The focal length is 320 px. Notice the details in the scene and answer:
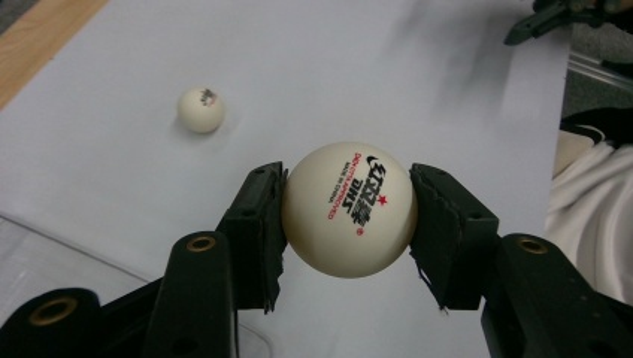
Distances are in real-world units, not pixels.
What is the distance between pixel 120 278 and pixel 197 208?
3.04 inches

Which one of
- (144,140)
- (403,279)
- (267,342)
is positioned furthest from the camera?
(144,140)

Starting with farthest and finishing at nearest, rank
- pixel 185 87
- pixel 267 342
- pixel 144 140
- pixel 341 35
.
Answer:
pixel 341 35
pixel 185 87
pixel 144 140
pixel 267 342

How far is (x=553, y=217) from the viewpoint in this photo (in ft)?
1.090

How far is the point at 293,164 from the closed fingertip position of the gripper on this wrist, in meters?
0.182

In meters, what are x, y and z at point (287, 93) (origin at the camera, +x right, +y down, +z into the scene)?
(-0.027, -0.085, 0.321)

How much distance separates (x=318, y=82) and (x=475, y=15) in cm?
20.8

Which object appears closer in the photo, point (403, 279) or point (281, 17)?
point (403, 279)

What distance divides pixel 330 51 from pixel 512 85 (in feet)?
0.633

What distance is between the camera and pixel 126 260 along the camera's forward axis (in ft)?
0.830

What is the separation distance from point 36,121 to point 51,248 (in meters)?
0.128

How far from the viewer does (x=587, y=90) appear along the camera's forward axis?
107.5cm

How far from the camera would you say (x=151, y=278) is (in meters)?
0.249

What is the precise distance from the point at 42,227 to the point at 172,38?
0.719 ft

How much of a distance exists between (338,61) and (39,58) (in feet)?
1.064

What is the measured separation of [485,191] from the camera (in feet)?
0.942

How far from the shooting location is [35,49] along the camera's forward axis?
0.355 metres

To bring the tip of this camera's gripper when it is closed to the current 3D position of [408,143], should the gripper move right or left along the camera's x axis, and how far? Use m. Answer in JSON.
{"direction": "right", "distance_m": 0.077}

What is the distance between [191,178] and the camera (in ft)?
0.926

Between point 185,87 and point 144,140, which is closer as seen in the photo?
point 144,140

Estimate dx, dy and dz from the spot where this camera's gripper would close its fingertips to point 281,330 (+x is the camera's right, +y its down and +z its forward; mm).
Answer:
(-35, 106, 125)

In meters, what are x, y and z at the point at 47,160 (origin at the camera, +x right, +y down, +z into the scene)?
(-0.238, -0.016, 0.284)

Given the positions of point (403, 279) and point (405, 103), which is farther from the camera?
point (405, 103)

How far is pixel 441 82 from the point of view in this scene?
1.090 feet

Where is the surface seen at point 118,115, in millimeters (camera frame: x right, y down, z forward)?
(-186, -60, 304)

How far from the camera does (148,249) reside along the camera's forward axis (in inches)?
10.12

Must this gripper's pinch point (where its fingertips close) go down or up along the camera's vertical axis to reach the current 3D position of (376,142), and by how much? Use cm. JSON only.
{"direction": "up", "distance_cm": 4.0}
